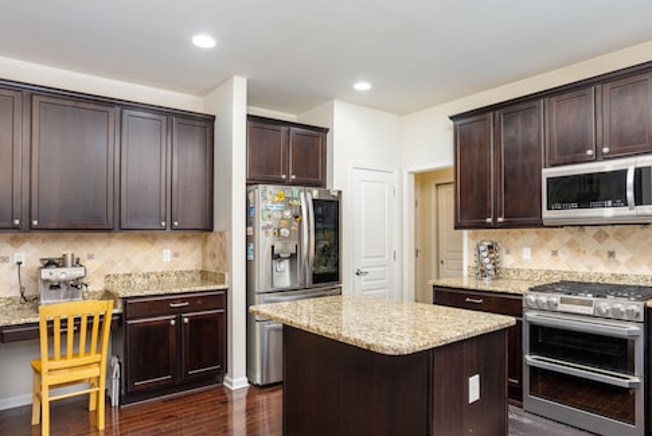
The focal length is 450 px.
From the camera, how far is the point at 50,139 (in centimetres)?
354

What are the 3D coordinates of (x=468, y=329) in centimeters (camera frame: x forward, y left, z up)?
(206, -67, -52)

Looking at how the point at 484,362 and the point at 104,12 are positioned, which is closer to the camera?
the point at 484,362

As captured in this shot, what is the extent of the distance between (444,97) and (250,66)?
2.04 metres

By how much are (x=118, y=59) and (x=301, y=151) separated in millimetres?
1802

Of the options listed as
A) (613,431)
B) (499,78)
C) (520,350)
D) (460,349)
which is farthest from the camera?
(499,78)

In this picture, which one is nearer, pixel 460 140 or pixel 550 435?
pixel 550 435

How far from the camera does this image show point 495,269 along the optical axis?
4.21m

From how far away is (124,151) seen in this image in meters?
3.86

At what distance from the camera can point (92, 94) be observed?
149 inches

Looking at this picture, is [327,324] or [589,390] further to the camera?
[589,390]

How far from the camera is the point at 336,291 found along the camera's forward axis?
446cm

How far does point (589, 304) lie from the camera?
291cm

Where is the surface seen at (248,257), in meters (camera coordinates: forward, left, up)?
(4.09, 0.71, -0.36)

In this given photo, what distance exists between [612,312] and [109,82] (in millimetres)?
4429

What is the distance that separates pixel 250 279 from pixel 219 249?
0.45 metres

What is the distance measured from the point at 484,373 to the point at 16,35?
375cm

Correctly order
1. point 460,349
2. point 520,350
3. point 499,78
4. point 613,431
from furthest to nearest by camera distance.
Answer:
point 499,78
point 520,350
point 613,431
point 460,349

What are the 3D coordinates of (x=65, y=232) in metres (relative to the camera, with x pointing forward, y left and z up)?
(3.61, 2.07, -0.11)

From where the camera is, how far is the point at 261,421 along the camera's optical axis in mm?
3252

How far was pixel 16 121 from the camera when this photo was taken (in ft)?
11.1

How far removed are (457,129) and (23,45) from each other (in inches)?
144

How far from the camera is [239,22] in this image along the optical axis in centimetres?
302
